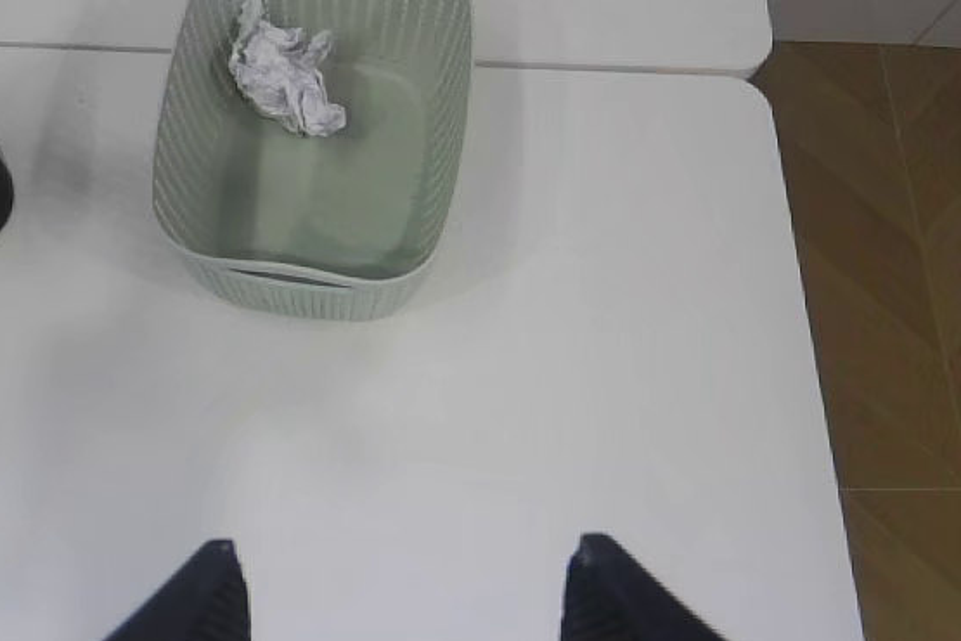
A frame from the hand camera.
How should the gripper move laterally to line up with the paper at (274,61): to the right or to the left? left
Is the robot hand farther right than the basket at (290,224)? yep
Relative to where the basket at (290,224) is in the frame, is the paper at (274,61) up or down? up
